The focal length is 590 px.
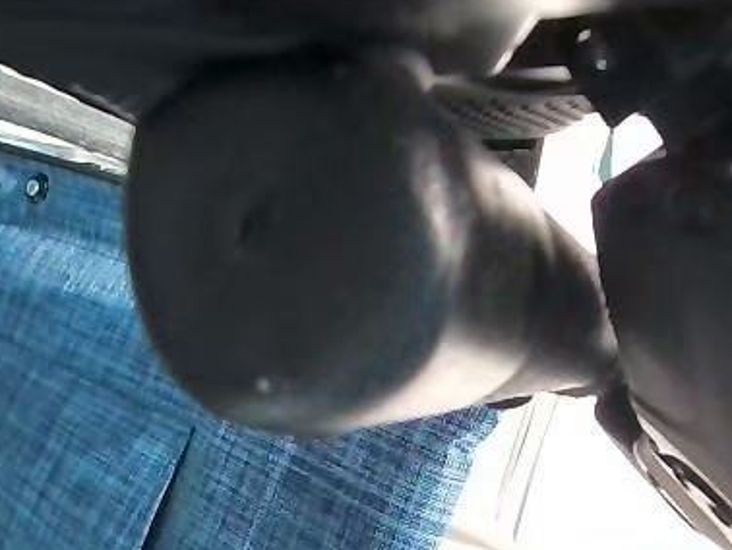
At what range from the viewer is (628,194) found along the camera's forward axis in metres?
0.07

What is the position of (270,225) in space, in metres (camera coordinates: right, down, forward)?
(-0.008, -0.004, 0.049)

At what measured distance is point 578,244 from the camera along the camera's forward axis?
0.290 feet

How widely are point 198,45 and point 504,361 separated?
0.05 m

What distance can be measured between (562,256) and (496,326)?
22 mm

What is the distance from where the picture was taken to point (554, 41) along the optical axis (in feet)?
0.23

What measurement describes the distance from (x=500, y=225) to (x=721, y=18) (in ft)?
0.09

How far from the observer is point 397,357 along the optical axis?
0.05 metres

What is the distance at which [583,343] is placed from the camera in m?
0.09

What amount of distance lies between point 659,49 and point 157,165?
0.160 feet

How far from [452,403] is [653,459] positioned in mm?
51

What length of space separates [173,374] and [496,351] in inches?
1.35

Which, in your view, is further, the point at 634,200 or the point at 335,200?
the point at 634,200

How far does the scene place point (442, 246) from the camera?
0.155 feet

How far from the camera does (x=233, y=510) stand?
0.18 m

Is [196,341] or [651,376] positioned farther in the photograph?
[651,376]

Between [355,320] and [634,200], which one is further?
[634,200]

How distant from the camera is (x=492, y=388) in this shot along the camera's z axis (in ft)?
0.24

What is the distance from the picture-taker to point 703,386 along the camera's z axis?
69mm

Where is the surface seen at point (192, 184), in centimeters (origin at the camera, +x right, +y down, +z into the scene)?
(-1.5, -0.8, 5.1)

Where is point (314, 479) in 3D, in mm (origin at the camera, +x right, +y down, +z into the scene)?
(-16, 62, 174)
